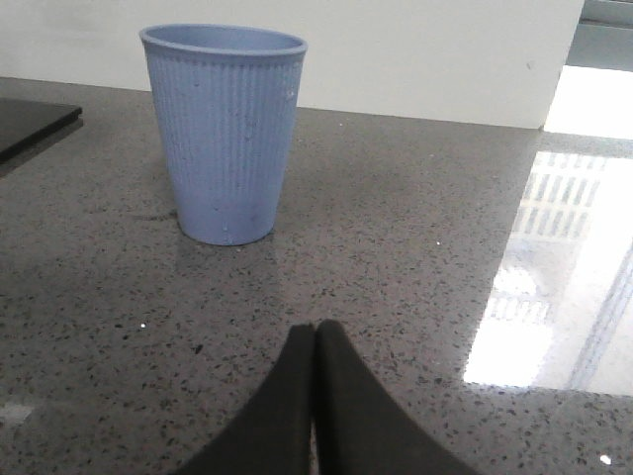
**Question:** The pale blue ribbed cup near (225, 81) left of the gripper?
**Answer:** yes

**Question:** After going 75 mm forward, am I still short of the pale blue ribbed cup?
**Answer:** yes

**Question:** How far is the pale blue ribbed cup displaced vertically from the end effector's aim, in the end effector frame?
**Answer:** up 55 mm

